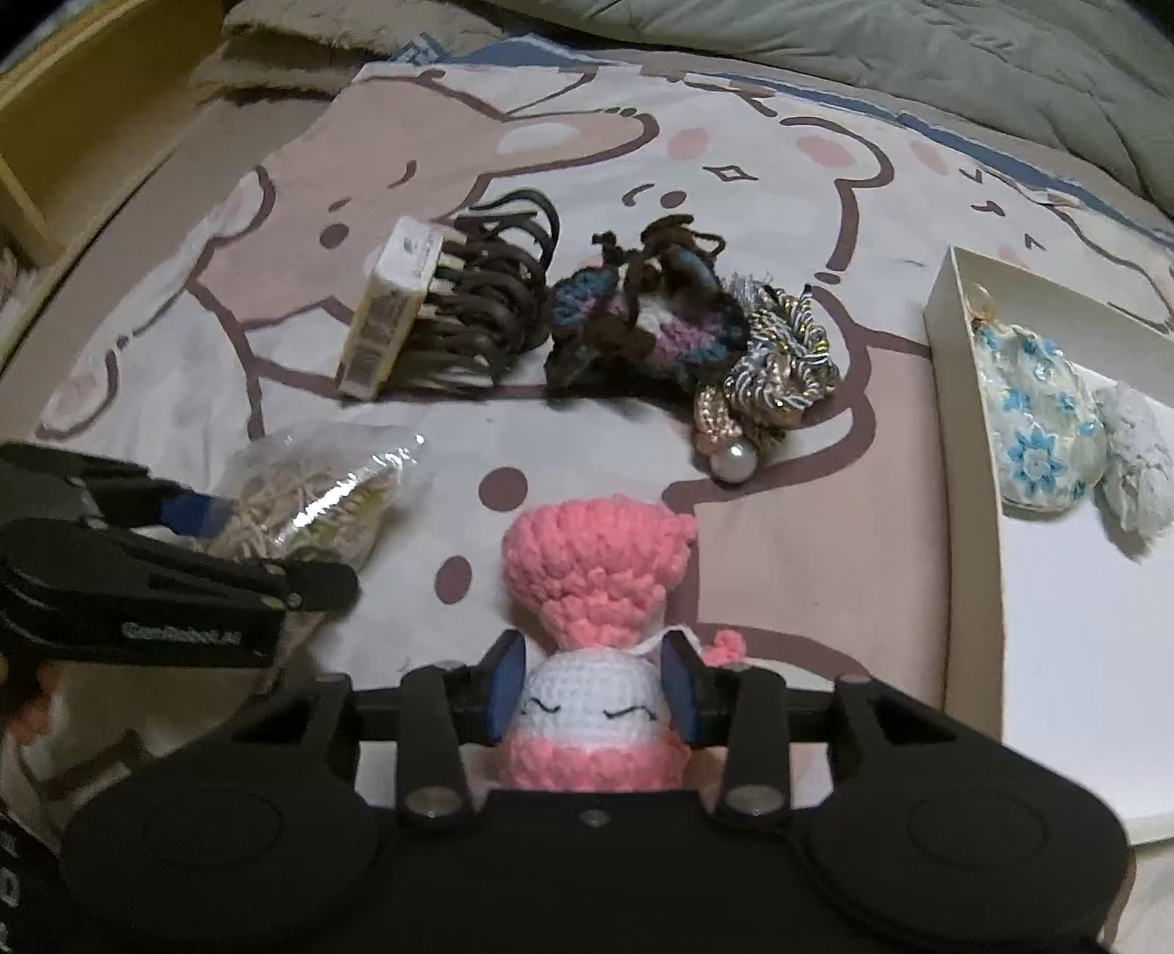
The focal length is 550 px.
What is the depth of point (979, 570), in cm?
16.1
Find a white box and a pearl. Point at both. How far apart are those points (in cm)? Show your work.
White box: at (1062, 627), depth ≈ 17.2 cm
Pearl: at (731, 465), depth ≈ 20.7 cm
Difference across the image ≈ 16.7 cm
Depth difference = 20.7 − 17.2 = 3.5 cm
Straight-line distance = √(difference across the image² + depth difference²) = √(16.7² + 3.5²) = 17.1 cm
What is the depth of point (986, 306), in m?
0.215
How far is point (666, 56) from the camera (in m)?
0.459
